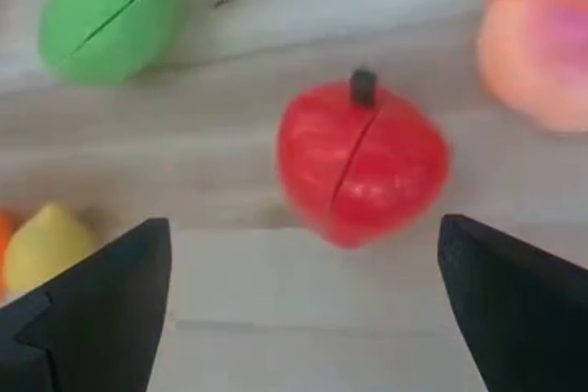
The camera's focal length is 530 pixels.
With x increasing rightward in the image, would sorting the list [the red apple, the peach] by descending x leave it unchanged? Answer in JSON. -> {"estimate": "no"}
After rotating the image 180 degrees, is the peach on the left or right of the red apple? Answer in JSON. -> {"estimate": "left"}
